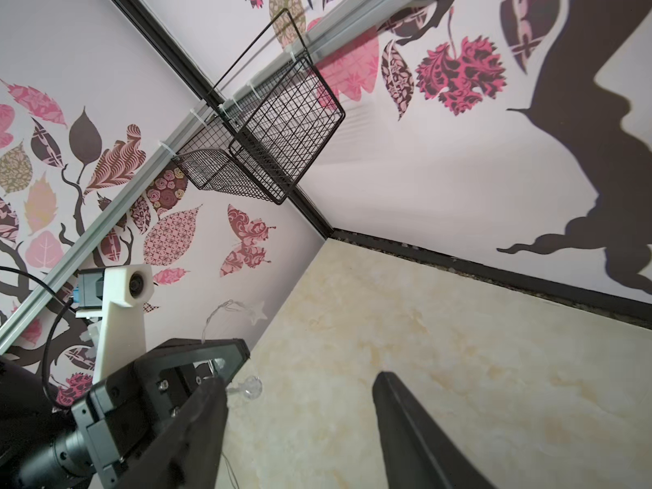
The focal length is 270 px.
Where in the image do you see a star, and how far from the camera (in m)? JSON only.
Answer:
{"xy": [256, 311], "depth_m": 0.770}

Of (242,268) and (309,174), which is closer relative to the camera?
(309,174)

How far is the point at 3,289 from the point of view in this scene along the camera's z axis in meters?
0.444

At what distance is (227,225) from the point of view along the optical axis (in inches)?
26.63

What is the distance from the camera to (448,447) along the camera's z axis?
6.7 centimetres

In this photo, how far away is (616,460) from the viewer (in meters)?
0.306

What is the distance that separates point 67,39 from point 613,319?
912 mm

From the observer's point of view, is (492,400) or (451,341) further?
(451,341)

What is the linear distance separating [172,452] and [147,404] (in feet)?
0.603

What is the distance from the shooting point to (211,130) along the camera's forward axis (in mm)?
584

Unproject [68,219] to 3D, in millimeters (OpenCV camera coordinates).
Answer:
(-500, -45, 482)

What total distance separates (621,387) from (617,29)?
32.6cm

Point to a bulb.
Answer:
(250, 386)

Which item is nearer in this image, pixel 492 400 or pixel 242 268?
pixel 492 400

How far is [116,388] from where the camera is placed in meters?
0.181

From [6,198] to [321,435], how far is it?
67.1 centimetres

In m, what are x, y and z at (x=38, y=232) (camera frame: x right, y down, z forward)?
(-0.536, -0.021, 0.459)

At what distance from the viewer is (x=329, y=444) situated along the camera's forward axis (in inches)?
18.24

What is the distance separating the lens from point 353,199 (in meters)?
0.629
